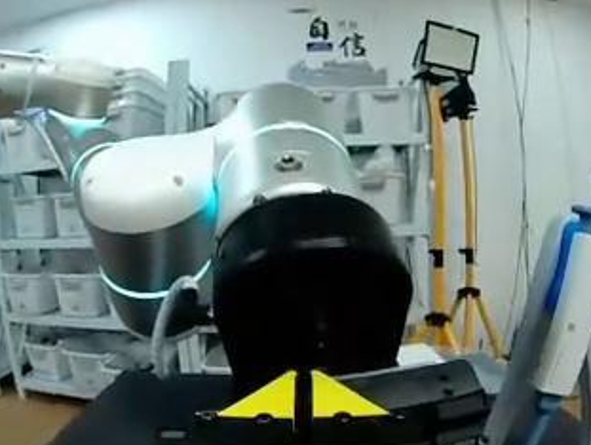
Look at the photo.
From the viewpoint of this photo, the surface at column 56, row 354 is 189 cm away.
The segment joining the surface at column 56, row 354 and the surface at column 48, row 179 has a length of 115 cm.
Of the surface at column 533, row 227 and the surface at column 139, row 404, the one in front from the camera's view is the surface at column 139, row 404.
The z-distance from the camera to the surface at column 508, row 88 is 229 cm.
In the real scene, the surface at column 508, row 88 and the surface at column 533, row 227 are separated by 94 cm, point to point.
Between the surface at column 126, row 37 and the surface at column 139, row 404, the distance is 252 cm.
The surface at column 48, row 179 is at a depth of 231 cm.
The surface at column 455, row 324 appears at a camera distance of 217 cm.
